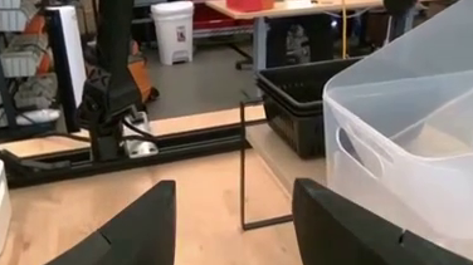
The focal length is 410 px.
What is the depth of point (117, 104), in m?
0.641
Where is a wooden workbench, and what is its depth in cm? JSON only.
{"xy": [333, 0], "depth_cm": 255.1}
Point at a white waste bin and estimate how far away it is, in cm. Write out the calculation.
Location: (171, 30)
Endpoints: (172, 3), (177, 62)
Apparent size = √((177 − 172)² + (62 − 3)²) = 59 px
Real size ≈ 54.8 cm
Depth = focal length × real size ÷ apparent size = 410 × 54.8 ÷ 59 = 380.8 cm
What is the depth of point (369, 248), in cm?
6.7
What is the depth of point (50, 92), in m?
2.864
